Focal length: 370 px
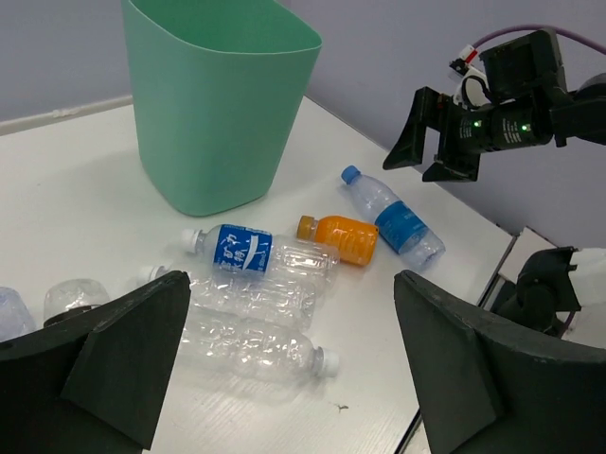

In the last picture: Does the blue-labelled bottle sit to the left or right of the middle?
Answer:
Right
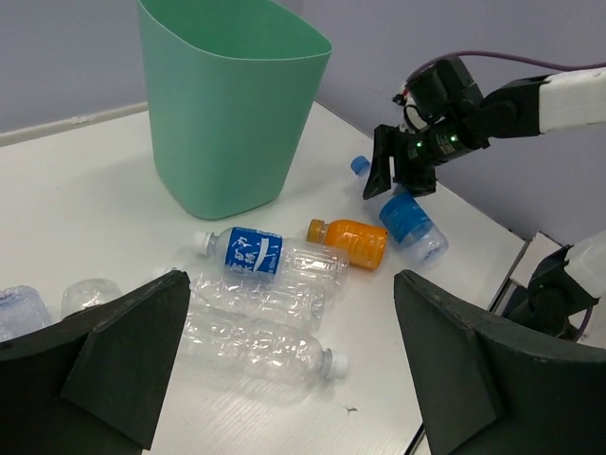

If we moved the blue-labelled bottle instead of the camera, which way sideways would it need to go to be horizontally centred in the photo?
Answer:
Left
